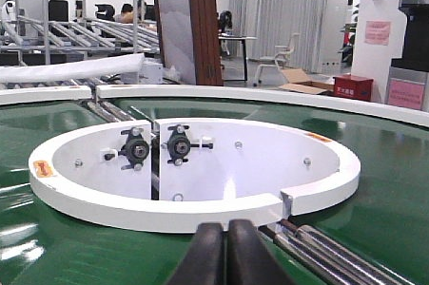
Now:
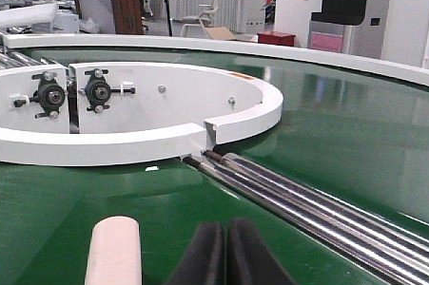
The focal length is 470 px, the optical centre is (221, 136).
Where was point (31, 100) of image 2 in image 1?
[119, 153]
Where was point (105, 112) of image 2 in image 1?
[183, 165]
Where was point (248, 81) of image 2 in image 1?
[325, 143]
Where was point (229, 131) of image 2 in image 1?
[305, 203]
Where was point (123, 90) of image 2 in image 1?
[201, 145]
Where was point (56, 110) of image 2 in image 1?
[140, 163]
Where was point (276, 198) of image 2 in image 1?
[352, 282]
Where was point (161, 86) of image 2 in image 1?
[238, 142]
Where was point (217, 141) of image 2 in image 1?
[293, 212]
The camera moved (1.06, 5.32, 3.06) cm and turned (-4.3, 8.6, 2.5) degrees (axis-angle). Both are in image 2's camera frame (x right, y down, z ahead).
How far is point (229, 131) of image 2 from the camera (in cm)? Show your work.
In image 1: (305, 203)
Lens distortion: small
Corrected for the turn = (305, 203) rotated by (4.3, -8.6, -2.5) degrees = (235, 164)
Disparity in y = 164 - 131 = 33 px
Pixels from centre = 164 - 136 = 28 px
Depth = (focal length * move down - pixels from centre * move ahead) / disparity = (470 * 5.32 - 28 * 3.06) / 33 = (2500.4 - 85.68) / 33 = 2414.72 / 33 = 73.2 cm
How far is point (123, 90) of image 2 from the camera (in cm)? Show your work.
In image 1: (201, 145)
Lens distortion: small
Corrected for the turn = (201, 145) rotated by (4.3, -8.6, -2.5) degrees = (129, 112)
Disparity in y = 112 - 90 = 22 px
Pixels from centre = 112 - 136 = -24 px
Depth = (focal length * move down - pixels from centre * move ahead) / disparity = (470 * 5.32 - (-24) * 3.06) / 22 = (2500.4 - (-73.44)) / 22 = 2573.84 / 22 = 117.0 cm
